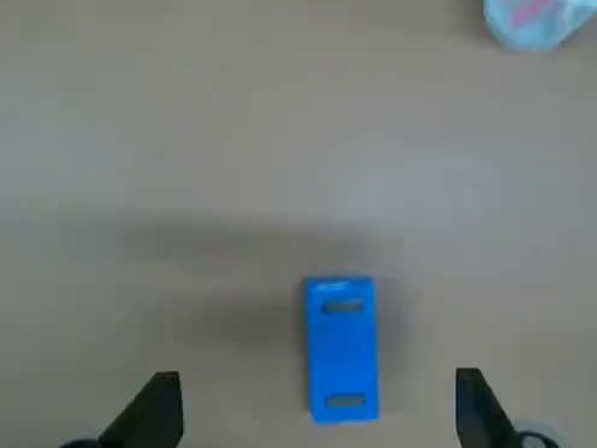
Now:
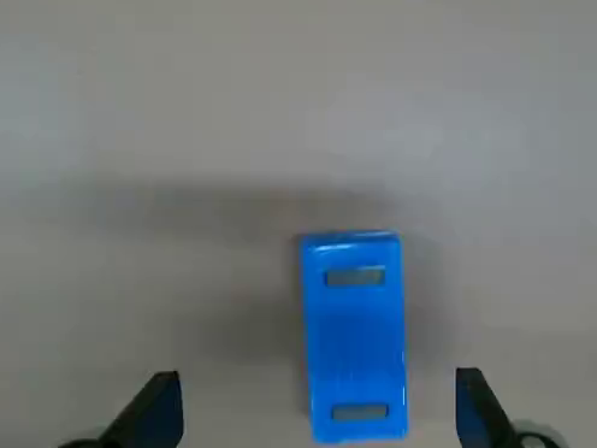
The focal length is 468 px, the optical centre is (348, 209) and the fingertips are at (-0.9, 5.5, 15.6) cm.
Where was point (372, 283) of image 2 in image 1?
[354, 312]
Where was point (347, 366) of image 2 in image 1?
[337, 368]
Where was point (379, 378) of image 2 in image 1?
[359, 376]
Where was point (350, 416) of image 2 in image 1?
[340, 403]
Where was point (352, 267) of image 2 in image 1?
[340, 302]
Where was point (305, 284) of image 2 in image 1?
[308, 312]
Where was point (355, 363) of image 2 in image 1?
[343, 365]
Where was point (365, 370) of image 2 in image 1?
[349, 370]
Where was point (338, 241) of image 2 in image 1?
[332, 282]
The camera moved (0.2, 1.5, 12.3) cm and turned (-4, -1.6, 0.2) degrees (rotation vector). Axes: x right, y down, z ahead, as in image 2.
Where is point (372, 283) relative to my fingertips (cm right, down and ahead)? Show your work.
Match in image 1: (354, 312)
Lens distortion: small
Without the rotation = (354, 312) rotated by (4, 1.6, -0.2) degrees = (367, 278)
Shift in x = 367 - 372 = -5 px, too small to triangulate
Estimated depth ≈ 24.2 cm
Right of the camera = (x - centre x) × depth / focal length = (372 - 348) × 24.2 / 468 = 1.2 cm
Down from the camera = (y - centre y) × depth / focal length = (283 - 209) × 24.2 / 468 = 3.8 cm
From the fingertips = (right, down, depth) - fingertips = (1.2, 3.8, 24.2) - (-0.9, 5.5, 15.6) = (2.1, -1.7, 8.6) cm
Between the fingers? no
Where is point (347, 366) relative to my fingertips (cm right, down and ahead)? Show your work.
Match in image 1: (337, 368)
Lens distortion: small
Without the rotation = (337, 368) rotated by (4, 1.6, -0.2) degrees = (351, 332)
Shift in y = 332 - 366 = -34 px
Pixels from centre = 332 - 209 = 123 px
Depth = (focal length × move down - pixels from centre × move ahead) / shift = (468 × 1.5 - 123 × 12.3) / (-34) = (702 - 1512.9) / (-34) = -810.9 / (-34) = 23.8 cm
Right of the camera = (x - centre x) × depth / focal length = (347 - 348) × 23.8 / 468 = -0.1 cm
Down from the camera = (y - centre y) × depth / focal length = (366 - 209) × 23.8 / 468 = 8.0 cm
From the fingertips = (right, down, depth) - fingertips = (-0.1, 8.0, 23.8) - (-0.9, 5.5, 15.6) = (0.8, 2.5, 8.2) cm
Between the fingers? no
